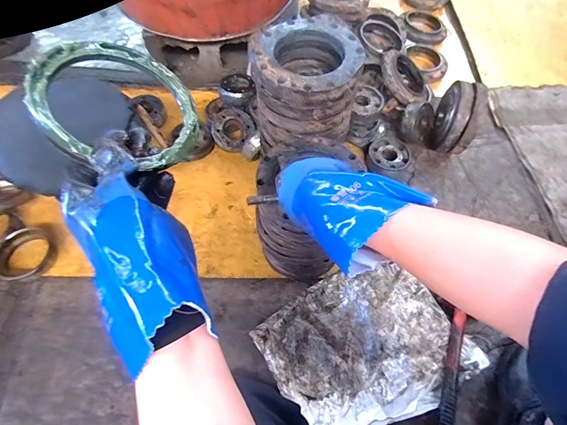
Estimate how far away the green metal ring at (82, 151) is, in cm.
33.9
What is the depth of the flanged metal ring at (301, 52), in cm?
61.3
